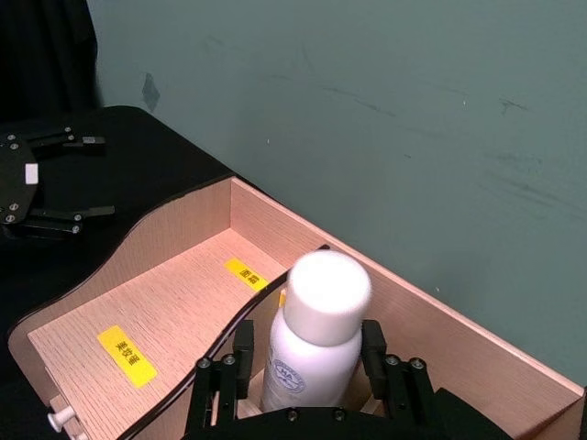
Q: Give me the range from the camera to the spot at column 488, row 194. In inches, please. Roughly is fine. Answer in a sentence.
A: The spot at column 488, row 194 lies at roughly 13 inches from the camera.
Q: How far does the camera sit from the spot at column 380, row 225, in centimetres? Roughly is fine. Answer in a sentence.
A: The spot at column 380, row 225 appears at a camera distance of 43 centimetres.
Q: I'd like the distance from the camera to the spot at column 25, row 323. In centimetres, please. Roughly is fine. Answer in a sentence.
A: Along the camera's viewing axis, the spot at column 25, row 323 is 22 centimetres out.
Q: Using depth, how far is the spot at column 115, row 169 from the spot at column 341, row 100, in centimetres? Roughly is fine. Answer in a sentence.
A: A straight line from the spot at column 115, row 169 to the spot at column 341, row 100 would be 37 centimetres long.
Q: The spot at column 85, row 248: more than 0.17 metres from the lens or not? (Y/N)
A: Y.
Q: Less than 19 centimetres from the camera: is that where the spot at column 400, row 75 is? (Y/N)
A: N.
